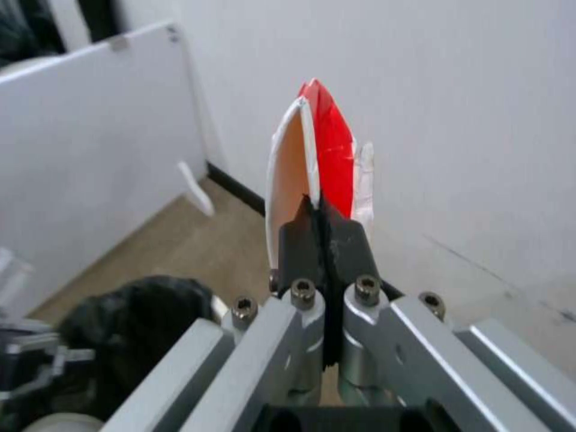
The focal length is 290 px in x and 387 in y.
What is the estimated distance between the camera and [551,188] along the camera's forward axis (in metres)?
0.417

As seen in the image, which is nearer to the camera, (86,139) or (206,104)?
(86,139)

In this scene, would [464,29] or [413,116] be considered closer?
[464,29]

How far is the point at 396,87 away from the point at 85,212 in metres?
0.788

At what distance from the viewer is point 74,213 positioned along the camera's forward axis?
752mm

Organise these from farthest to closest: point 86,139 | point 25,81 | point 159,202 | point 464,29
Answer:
point 159,202, point 86,139, point 25,81, point 464,29

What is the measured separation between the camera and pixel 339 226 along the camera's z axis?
0.391 feet

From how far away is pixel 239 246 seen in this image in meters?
0.898

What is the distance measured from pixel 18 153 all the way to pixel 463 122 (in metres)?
0.885

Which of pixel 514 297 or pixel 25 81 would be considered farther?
pixel 25 81

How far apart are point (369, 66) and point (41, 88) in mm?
700

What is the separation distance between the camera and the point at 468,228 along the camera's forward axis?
1.723 feet

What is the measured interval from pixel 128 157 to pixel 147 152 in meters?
0.056

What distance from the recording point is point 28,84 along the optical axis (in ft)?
2.047

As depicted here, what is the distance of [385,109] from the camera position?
21.14 inches

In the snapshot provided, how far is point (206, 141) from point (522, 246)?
88.9 centimetres

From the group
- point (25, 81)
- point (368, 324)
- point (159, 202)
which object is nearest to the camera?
point (368, 324)

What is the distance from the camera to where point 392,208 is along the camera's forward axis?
62.2 cm

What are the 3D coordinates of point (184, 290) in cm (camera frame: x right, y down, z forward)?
(-12.4, 6.6, 34.8)

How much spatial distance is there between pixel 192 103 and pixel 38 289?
0.562 metres

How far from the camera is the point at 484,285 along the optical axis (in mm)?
553

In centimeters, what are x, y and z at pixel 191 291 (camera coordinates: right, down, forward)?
(-11.5, 6.7, 34.7)

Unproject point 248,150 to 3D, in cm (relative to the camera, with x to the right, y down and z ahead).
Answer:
(-12.2, -14.9, 89.1)
